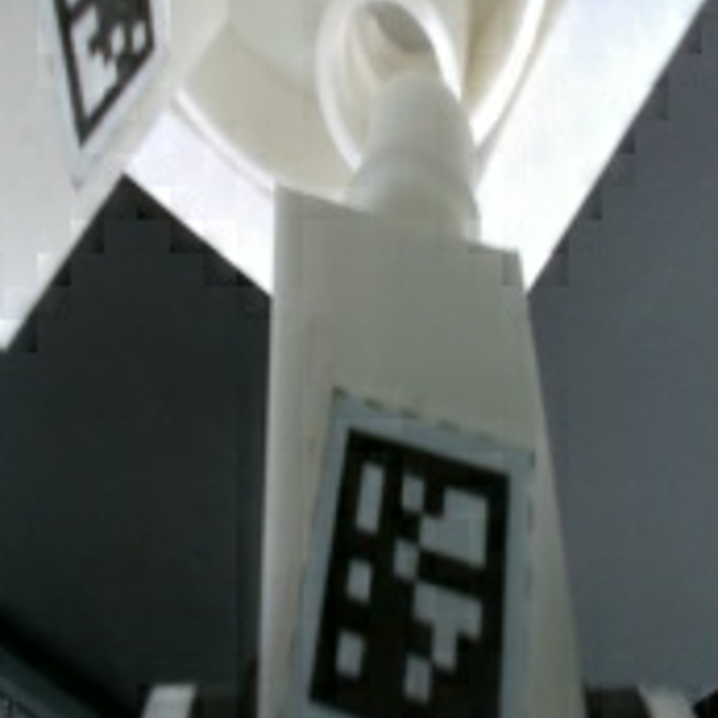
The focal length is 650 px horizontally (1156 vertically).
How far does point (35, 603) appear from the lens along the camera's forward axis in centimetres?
41.6

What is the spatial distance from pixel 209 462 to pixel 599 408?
0.164 meters

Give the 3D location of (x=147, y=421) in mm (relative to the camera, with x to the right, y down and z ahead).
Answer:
(-92, 15, 287)

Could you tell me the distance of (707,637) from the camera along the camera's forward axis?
253 millimetres

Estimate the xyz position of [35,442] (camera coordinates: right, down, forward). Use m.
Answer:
(-0.155, 0.023, 0.320)

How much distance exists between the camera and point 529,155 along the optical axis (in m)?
0.143

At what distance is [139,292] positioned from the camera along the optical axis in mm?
248

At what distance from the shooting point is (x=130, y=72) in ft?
0.388

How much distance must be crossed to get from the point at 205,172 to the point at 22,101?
7.5 centimetres

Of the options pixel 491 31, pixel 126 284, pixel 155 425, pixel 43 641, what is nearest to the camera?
pixel 491 31

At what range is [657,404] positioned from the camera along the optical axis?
206 millimetres

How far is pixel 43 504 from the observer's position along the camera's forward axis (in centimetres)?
34.9

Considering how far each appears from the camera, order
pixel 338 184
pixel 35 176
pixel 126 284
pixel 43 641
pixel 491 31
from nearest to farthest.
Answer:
pixel 35 176, pixel 491 31, pixel 338 184, pixel 126 284, pixel 43 641

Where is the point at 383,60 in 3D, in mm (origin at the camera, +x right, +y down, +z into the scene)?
(6, -41, 160)

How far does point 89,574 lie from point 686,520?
0.307 metres

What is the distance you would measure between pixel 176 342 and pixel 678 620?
205 millimetres

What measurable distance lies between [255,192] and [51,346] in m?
0.149

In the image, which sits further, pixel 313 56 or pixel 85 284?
pixel 85 284

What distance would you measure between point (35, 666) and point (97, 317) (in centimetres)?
26.6

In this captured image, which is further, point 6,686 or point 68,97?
point 6,686

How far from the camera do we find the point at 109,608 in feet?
1.276

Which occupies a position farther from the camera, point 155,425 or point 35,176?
point 155,425

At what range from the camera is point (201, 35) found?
13.5cm
